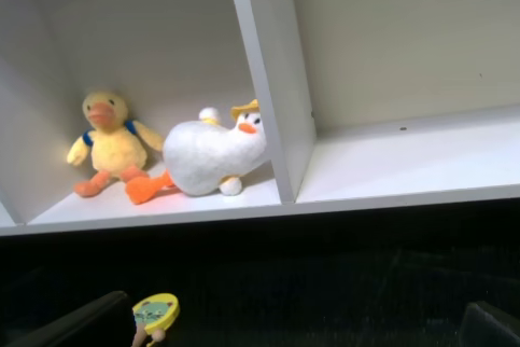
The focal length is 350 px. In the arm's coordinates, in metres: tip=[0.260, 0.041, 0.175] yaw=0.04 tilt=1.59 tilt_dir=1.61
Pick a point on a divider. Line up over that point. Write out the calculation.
Divider: pixel (277, 92)
Where the gripper would land: below the image
Error right in the image ≈ -0.025 m
Error up in the image ≈ 0.244 m
Image right, in the arm's axes = (cos(yaw), sin(yaw)) = (cos(0.04), sin(0.04)) = (0.999, 0.040)
Image up, in the arm's axes = (-sin(yaw), cos(yaw)) = (-0.040, 0.999)
Move = error right × image right + error up × image up = -0.025 × (0.999, 0.040) + 0.244 × (-0.040, 0.999) = (-0.035, 0.243) m
New position = tip + move = (0.260, 0.041) + (-0.035, 0.243) = (0.225, 0.284) m
Length of the move = √((-0.035)² + 0.243²) = 0.246 m
Lined up already (within 0.02 m)? 0.246 ≥ 0.02, so no
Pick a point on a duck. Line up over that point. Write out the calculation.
Duck: pixel (112, 144)
Where the gripper would land: below the image
Error right in the image ≈ -0.255 m
Error up in the image ≈ 0.336 m
Image right, in the arm's axes = (cos(yaw), sin(yaw)) = (cos(0.04), sin(0.04)) = (0.999, 0.040)
Image up, in the arm's axes = (-sin(yaw), cos(yaw)) = (-0.040, 0.999)
Move = error right × image right + error up × image up = -0.255 × (0.999, 0.040) + 0.336 × (-0.040, 0.999) = (-0.268, 0.325) m
New position = tip + move = (0.260, 0.041) + (-0.268, 0.325) = (-0.008, 0.366) m
Length of the move = √((-0.268)² + 0.325²) = 0.421 m
Lined up already (within 0.02 m)? 0.421 ≥ 0.02, so no
